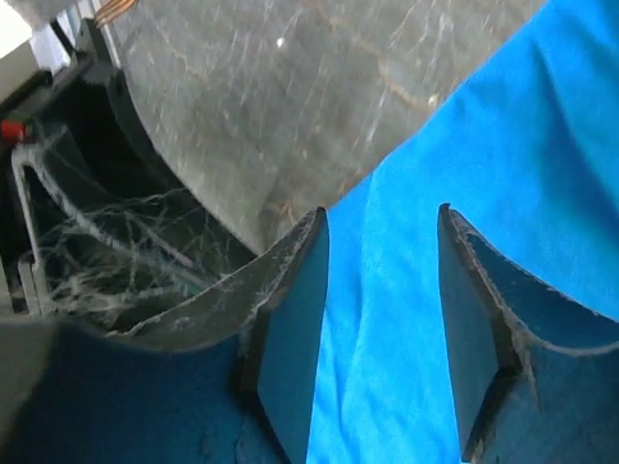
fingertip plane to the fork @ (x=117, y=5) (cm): 29
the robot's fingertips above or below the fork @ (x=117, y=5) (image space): below
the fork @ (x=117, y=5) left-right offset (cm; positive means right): -21
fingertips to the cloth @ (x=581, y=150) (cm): 6
